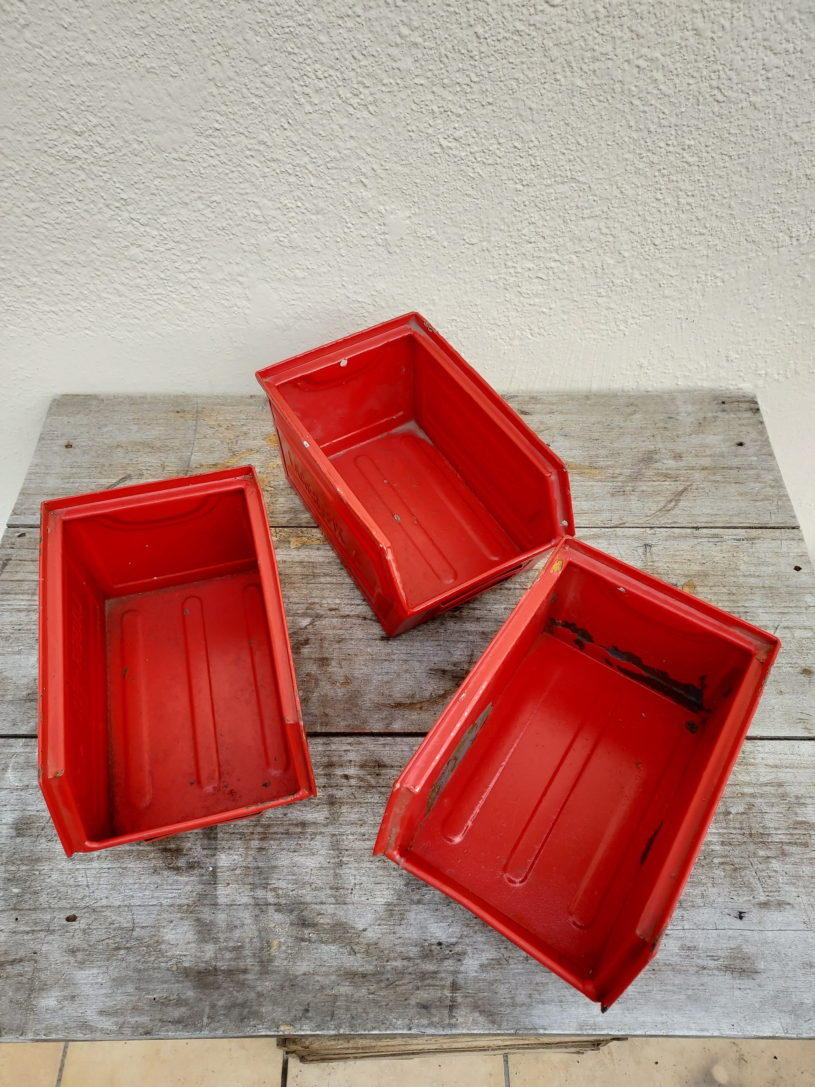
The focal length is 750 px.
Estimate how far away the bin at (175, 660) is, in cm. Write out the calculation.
Edge pixels: (126, 486), (185, 831)
Actual size ≈ 24.4 cm
Apparent size = √((185 - 126)² + (831 - 486)²) = 350 px
Depth = focal length · actual size / apparent size = 750 · 24.4 / 350 = 52.3 cm
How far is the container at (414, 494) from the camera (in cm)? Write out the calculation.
Edge pixels: (341, 338), (497, 584)
Actual size ≈ 23.8 cm
Apparent size = √((497 - 341)² + (584 - 338)²) = 291 px
Depth = focal length · actual size / apparent size = 750 · 23.8 / 291 = 61.3 cm
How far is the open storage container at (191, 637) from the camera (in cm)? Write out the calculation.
Edge pixels: (119, 487), (177, 834)
Actual size ≈ 24.5 cm
Apparent size = √((177 - 119)² + (834 - 487)²) = 352 px
Depth = focal length · actual size / apparent size = 750 · 24.5 / 352 = 52.2 cm
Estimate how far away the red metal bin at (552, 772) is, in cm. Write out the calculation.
Edge pixels: (703, 600), (489, 923)
Actual size ≈ 24.9 cm
Apparent size = √((703 - 489)² + (923 - 600)²) = 387 px
Depth = focal length · actual size / apparent size = 750 · 24.9 / 387 = 48.3 cm
